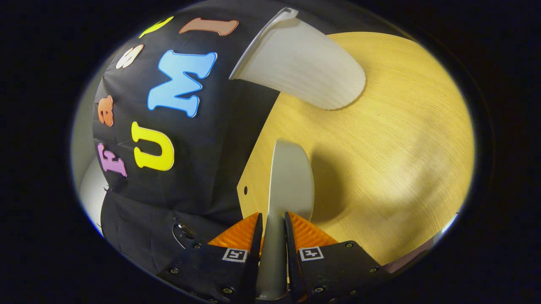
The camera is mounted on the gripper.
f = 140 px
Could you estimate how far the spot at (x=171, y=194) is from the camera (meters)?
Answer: Maybe 0.686 meters.
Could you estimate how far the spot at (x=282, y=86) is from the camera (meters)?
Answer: Maybe 0.224 meters.
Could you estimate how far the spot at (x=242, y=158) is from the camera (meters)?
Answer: Maybe 0.750 meters.
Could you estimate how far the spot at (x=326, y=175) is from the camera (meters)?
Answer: Maybe 0.296 meters.
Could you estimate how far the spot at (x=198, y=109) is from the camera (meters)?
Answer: Maybe 0.510 meters.
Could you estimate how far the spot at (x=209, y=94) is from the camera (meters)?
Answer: Maybe 0.491 meters.
